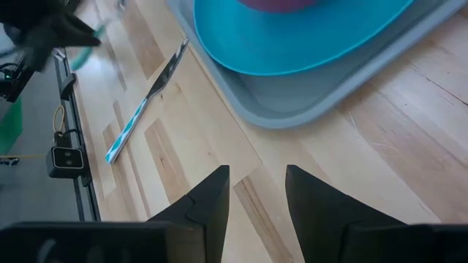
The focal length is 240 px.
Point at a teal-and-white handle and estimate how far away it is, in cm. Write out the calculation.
Position in the image: (115, 148)
Edge pixels: (107, 161), (147, 100)
Size in pixels = √((147 − 107)² + (161 − 100)²) = 73 px
Physical size ≈ 11.9 cm
Depth = focal length × physical size / size in pixels = 240 × 11.9 / 73 = 39.1 cm
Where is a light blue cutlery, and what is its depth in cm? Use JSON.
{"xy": [163, 79], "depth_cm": 36.0}
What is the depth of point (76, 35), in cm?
35.7
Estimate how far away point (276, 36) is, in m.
0.26
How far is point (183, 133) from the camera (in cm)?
31.5
